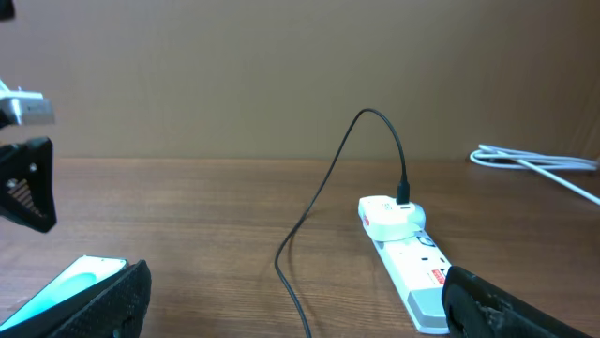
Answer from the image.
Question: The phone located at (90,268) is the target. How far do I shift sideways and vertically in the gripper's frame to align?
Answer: left: 9.5 in and down: 7.1 in

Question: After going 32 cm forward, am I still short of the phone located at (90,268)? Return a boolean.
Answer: false

